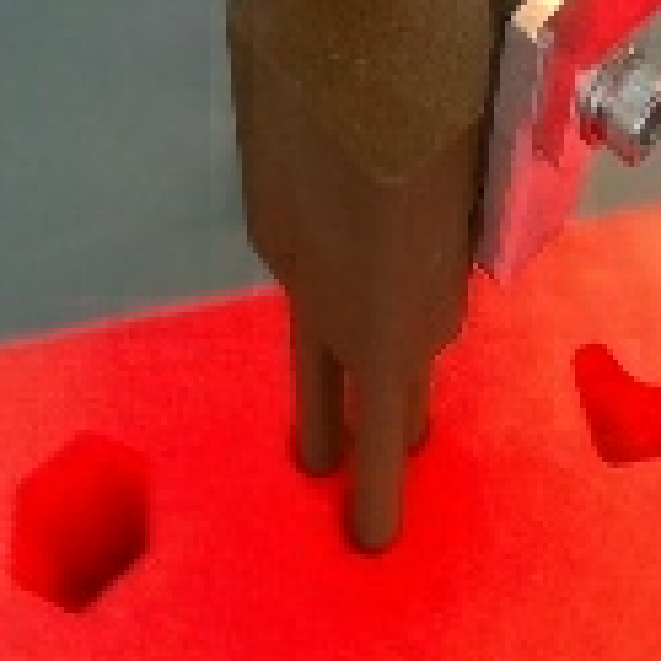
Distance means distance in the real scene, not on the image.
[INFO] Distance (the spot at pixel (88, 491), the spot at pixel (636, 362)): 141 mm.
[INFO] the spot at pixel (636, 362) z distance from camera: 205 mm.
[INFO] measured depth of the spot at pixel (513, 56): 106 mm.
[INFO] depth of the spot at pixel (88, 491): 220 mm.
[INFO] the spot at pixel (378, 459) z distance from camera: 163 mm.
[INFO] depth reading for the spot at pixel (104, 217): 318 mm.
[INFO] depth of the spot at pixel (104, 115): 344 mm.
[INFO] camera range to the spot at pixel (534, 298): 218 mm.
